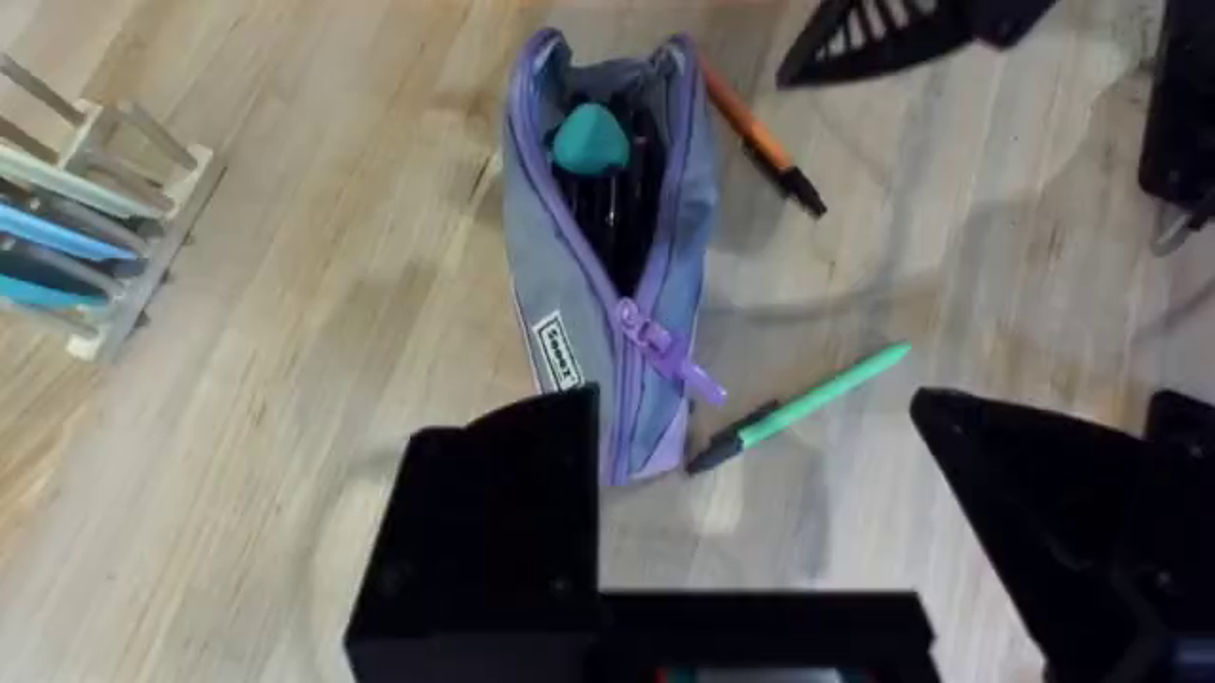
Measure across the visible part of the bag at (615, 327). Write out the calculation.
True size ≈ 22.2 cm
Edges: (605, 63), (621, 482)
Size in pixels = √((621 - 605)² + (482 - 63)²) = 419 px
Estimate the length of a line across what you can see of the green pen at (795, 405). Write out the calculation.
True size ≈ 14.2 cm
Edges: (688, 463), (909, 345)
Size in pixels = √((909 - 688)² + (463 - 345)²) = 251 px
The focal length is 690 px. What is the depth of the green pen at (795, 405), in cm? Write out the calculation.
Depth = focal length × true size / size in pixels = 690 × 14.2 / 251 = 39.0 cm
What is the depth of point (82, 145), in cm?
37.0
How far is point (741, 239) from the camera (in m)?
0.403
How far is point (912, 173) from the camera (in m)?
0.422
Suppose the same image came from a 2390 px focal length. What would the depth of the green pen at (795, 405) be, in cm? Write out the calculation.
Depth = focal length × true size / size in pixels = 2390 × 14.2 / 251 = 135.2 cm
